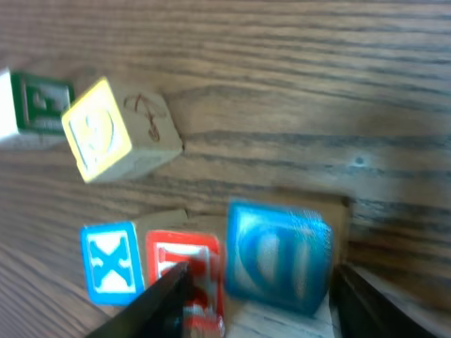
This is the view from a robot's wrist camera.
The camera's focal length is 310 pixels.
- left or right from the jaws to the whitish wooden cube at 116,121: left
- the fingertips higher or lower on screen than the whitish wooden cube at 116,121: lower
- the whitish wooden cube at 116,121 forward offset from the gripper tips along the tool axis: 0.037 m
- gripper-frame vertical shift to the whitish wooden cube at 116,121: 0.040 m up
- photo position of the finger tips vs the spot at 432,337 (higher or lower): higher
